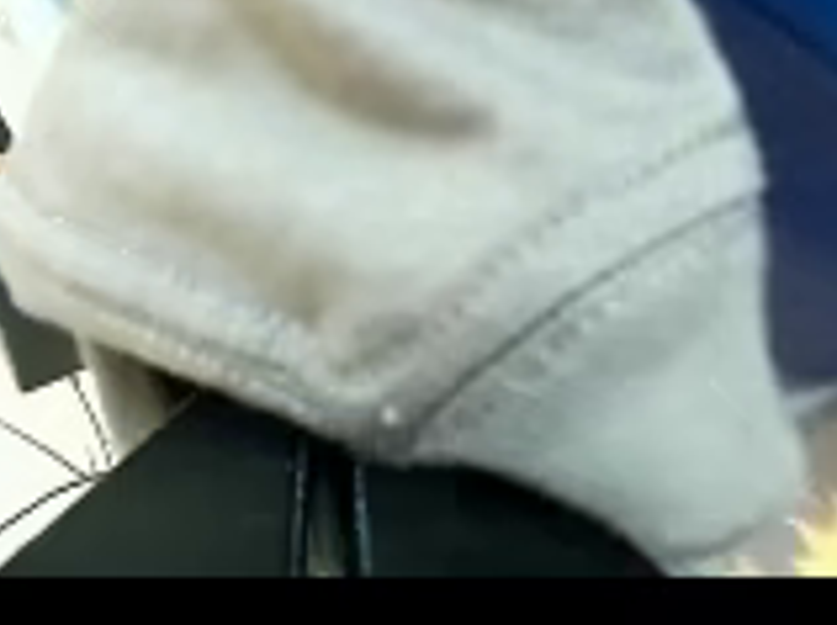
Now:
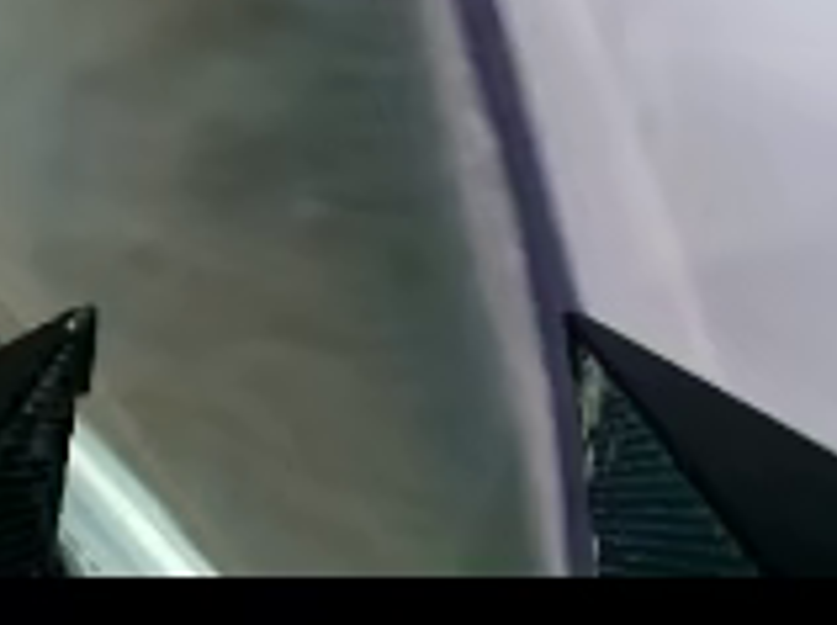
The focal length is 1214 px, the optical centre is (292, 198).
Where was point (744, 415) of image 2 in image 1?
on the gripper
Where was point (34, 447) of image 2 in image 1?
on the gripper
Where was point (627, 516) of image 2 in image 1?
on the gripper
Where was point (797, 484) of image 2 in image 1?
on the gripper
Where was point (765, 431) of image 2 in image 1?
on the gripper
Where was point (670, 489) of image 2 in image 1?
on the gripper
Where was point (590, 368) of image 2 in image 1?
on the gripper
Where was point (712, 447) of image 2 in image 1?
on the gripper
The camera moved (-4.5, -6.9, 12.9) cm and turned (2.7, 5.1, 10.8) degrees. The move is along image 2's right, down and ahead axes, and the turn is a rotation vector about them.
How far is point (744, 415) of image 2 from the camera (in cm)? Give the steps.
Same point in image 1: it moves with the camera, so can't triangulate
Depth: about 13.5 cm
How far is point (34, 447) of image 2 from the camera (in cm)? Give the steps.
Same point in image 1: it moves with the camera, so can't triangulate
Depth: about 13.9 cm
